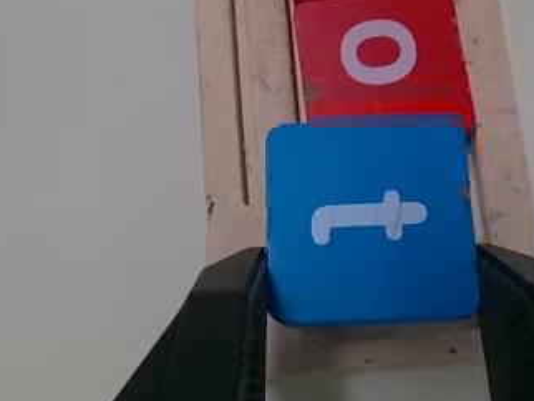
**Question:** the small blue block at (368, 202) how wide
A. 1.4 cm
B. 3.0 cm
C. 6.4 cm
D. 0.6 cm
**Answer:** B

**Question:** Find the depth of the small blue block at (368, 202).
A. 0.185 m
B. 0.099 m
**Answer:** B

